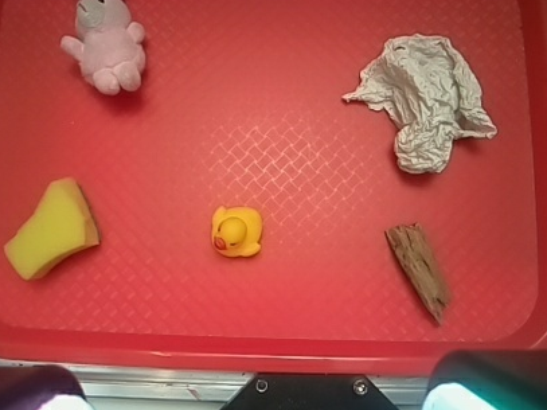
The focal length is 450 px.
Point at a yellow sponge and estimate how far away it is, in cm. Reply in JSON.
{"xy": [53, 229], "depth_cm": 26.8}
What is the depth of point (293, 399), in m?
0.266
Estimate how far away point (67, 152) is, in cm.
30.2
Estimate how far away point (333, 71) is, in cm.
30.0
